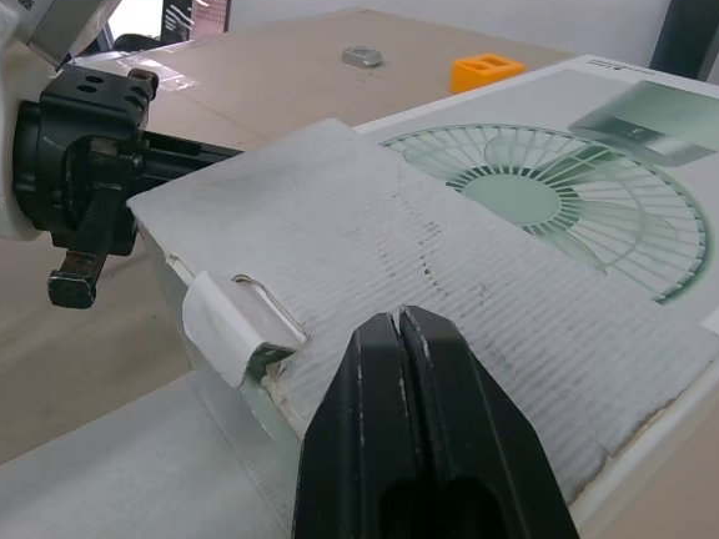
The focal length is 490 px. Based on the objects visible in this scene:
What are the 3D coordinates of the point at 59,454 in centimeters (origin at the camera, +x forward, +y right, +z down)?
(17.8, -11.2, 6.9)

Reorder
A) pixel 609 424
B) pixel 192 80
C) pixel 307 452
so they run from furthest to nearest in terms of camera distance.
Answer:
pixel 192 80 → pixel 609 424 → pixel 307 452

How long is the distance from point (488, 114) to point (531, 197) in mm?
72

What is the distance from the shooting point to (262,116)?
17.13 inches

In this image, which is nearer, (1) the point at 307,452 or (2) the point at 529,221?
(1) the point at 307,452

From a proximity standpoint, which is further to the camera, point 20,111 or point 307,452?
point 20,111

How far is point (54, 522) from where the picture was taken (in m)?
0.16

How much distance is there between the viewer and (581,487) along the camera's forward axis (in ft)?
0.28

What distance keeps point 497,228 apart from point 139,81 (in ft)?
0.48

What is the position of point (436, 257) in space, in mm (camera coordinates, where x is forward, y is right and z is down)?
(133, 20, -3)

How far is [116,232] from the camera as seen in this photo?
18.1 cm

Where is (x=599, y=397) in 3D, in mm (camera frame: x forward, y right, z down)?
(98, 48, 26)

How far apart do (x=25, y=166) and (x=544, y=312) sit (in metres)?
0.17

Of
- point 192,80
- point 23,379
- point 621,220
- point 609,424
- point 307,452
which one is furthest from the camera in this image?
point 192,80

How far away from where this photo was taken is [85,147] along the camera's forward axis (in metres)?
0.17

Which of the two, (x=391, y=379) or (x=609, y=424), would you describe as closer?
(x=391, y=379)

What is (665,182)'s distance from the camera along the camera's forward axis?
169 mm

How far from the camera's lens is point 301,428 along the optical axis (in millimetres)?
98

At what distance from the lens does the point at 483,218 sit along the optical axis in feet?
0.48

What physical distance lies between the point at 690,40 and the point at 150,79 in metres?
0.67

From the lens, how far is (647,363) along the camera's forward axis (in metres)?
0.10

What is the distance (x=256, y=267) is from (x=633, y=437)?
0.10 meters

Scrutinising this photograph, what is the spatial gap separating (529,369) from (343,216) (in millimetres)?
72
